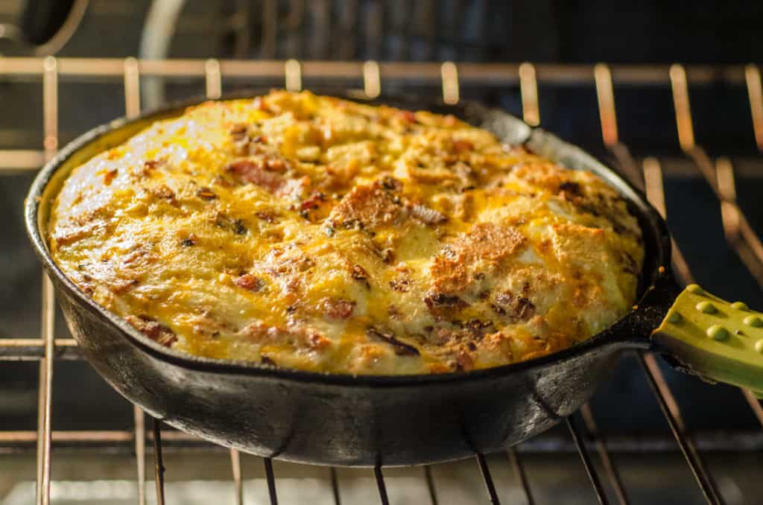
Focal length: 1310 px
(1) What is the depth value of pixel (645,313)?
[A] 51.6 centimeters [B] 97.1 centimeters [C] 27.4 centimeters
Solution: A
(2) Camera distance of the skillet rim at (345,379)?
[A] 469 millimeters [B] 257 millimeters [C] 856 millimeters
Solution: A
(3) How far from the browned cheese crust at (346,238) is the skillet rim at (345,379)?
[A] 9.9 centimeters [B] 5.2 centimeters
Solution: A
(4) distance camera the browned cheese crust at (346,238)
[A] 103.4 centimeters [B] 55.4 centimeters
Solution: B
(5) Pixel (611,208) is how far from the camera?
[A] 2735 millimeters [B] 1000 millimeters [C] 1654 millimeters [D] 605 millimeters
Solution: D
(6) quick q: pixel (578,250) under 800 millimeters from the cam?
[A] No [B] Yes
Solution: B
